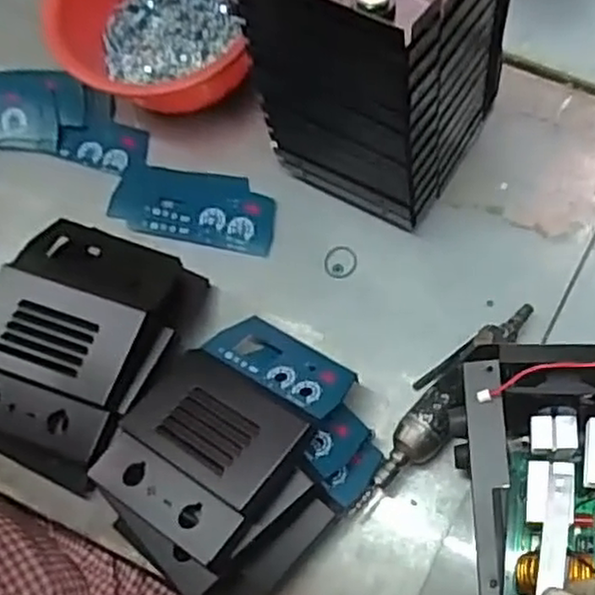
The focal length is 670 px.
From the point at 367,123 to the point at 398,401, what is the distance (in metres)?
0.234

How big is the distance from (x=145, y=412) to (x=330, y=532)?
19.4 centimetres

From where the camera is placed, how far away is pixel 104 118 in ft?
2.780

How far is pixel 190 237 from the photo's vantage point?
0.748m

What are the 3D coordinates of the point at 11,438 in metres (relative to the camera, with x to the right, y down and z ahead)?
(-0.251, 0.137, 0.672)

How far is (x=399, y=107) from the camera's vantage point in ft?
1.835

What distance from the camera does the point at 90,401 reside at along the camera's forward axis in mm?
634

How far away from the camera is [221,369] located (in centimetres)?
64.2

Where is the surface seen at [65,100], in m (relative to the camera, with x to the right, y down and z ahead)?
(-0.225, -0.186, 0.853)

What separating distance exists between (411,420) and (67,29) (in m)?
0.525

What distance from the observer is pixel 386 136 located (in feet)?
1.937

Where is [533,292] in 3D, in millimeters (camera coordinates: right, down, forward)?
(227, -5, 633)

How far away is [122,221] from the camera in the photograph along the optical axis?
2.570 feet

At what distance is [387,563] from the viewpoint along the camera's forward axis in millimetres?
553

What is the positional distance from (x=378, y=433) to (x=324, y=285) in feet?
0.532

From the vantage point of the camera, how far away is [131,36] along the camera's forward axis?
2.796 feet

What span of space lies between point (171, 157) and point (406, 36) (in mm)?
359

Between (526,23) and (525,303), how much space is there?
337 mm
